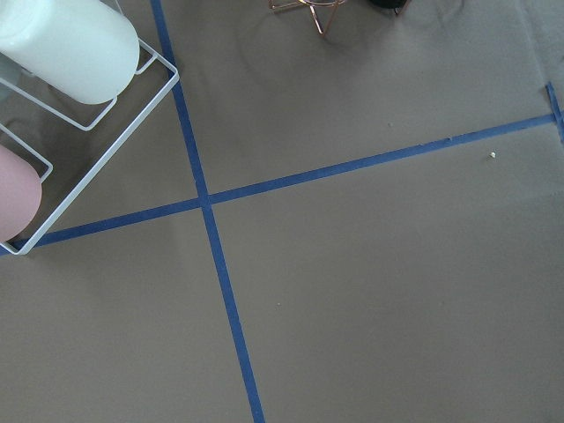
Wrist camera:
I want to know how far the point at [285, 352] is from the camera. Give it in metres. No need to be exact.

It's 0.40 metres away.

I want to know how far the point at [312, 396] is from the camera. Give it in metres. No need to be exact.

It's 0.40 metres away.

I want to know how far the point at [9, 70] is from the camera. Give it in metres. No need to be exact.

It's 0.29 metres away.

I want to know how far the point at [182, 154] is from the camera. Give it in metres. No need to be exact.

It's 0.41 metres away.

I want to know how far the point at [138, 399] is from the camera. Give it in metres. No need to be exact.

It's 0.38 metres away.

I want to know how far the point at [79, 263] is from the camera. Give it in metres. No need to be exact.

It's 0.39 metres away.

